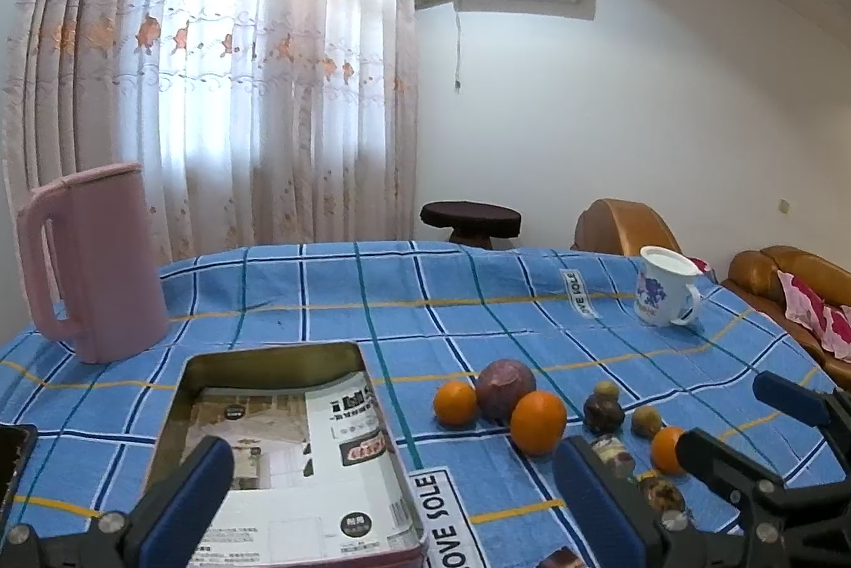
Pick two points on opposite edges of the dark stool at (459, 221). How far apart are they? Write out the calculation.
Actual size: about 59.0 cm
Edge pixels: (420, 214), (519, 232)
Size in pixels = sqrt((519 - 420)^2 + (232 - 214)^2) = 101 px
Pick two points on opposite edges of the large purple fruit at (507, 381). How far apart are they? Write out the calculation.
Actual size: about 5.0 cm
Edge pixels: (482, 412), (522, 363)
Size in pixels = sqrt((522 - 482)^2 + (412 - 363)^2) = 63 px
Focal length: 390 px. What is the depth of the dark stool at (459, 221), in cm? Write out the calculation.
Distance from the camera = focal length * actual size / size in pixels = 390 * 59.0 / 101 = 227.8 cm
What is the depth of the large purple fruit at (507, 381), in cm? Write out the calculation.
Distance from the camera = focal length * actual size / size in pixels = 390 * 5.0 / 63 = 31.0 cm
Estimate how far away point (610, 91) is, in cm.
186.6
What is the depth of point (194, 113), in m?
1.004
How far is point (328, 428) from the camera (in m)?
0.289
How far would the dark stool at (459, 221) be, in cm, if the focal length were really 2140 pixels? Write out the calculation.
Distance from the camera = focal length * actual size / size in pixels = 2140 * 59.0 / 101 = 1250.1 cm
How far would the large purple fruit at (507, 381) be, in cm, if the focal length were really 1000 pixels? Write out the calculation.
Distance from the camera = focal length * actual size / size in pixels = 1000 * 5.0 / 63 = 79.4 cm
